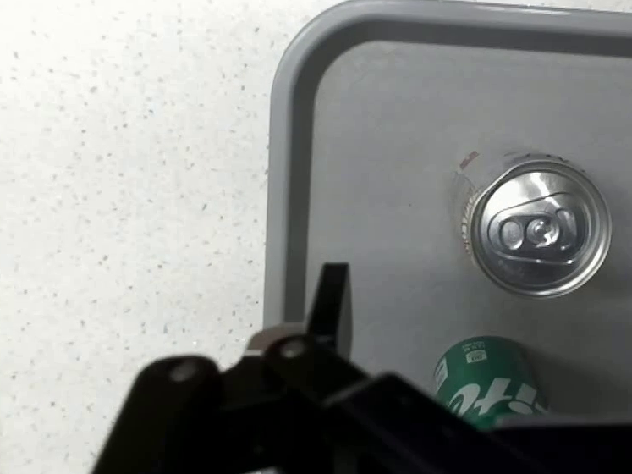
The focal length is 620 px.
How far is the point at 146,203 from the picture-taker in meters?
0.359

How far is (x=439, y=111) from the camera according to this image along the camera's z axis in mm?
322

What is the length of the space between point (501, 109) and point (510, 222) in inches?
4.48

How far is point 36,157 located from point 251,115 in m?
0.122

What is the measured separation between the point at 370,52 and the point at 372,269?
11.8 cm

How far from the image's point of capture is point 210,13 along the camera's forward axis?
13.15 inches

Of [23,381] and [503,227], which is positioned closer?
[503,227]

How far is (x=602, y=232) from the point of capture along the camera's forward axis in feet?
0.726

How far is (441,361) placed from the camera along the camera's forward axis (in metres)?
0.340

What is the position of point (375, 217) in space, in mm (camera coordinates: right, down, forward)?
(33, -11, 339)

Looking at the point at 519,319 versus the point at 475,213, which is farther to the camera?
the point at 519,319

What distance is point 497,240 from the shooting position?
22.8 centimetres

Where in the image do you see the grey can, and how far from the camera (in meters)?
(541,231), 0.224 meters

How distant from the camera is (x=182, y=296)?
1.204 ft

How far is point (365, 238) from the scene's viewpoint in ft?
1.121

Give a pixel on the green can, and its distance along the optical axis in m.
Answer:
(486, 383), 0.279 m

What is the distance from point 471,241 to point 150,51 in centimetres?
21.1

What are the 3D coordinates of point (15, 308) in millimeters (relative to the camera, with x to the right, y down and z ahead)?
(-170, 40, 383)
